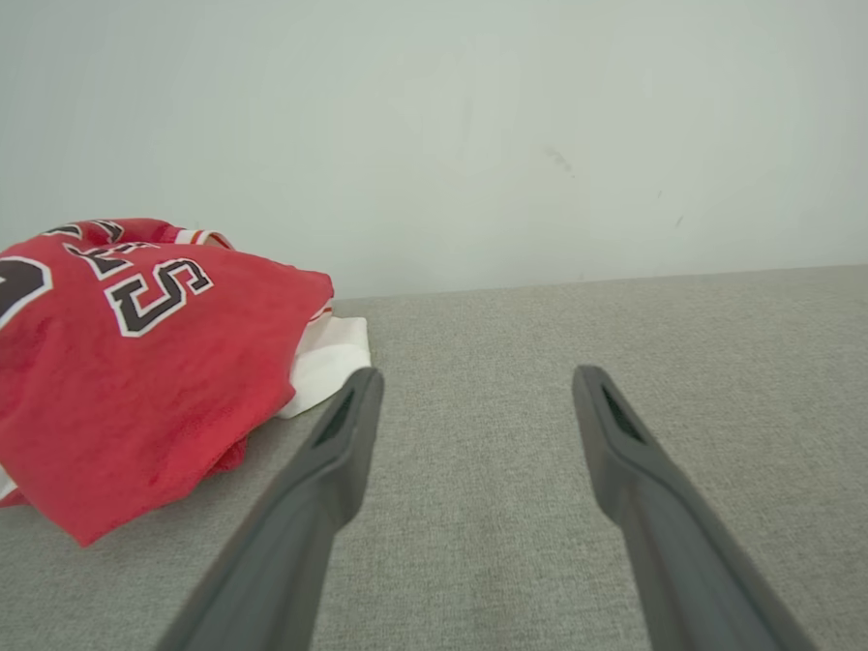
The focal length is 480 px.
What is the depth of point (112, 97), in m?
0.493
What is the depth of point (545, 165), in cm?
56.2
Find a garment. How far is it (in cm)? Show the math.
Position in the image: (137, 381)
Edges: (26, 241), (176, 499)
Size in the image = sqrt((176 - 26)**2 + (499 - 241)**2) = 298 px
Real size ~ 12.5 cm
Distance from the camera = focal length * real size / size in the image = 480 * 12.5 / 298 = 20.1 cm
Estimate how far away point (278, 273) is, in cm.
32.6
